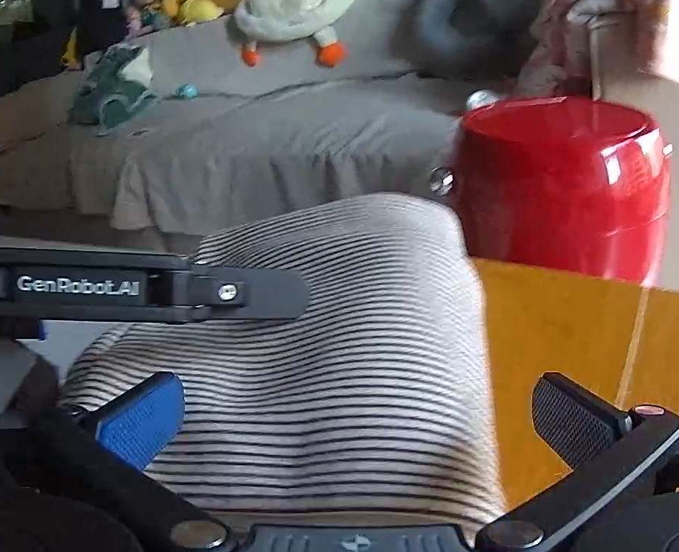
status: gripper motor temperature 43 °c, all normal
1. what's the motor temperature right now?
the gripper motor is at 43 °c.
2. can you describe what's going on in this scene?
it looks like a living room, seen from just behind a gripper. a striped piece of fabric is in front, with a shiny red drum-shaped object off to the right. behind that there's a sofa under a pale grey cover with some plush toys on it.
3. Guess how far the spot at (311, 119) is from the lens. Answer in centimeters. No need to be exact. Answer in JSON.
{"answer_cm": 110}
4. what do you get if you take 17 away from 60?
60 minus 17 is 43.
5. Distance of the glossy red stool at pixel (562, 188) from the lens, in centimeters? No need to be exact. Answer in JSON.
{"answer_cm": 47}
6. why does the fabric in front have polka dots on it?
it doesn't have polka dots, it has thin dark stripes.
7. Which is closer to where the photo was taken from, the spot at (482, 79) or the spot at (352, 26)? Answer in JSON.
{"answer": "spot at (482, 79)"}
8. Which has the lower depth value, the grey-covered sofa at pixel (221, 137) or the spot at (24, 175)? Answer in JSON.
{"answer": "grey-covered sofa at pixel (221, 137)"}
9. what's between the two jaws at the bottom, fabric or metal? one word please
fabric
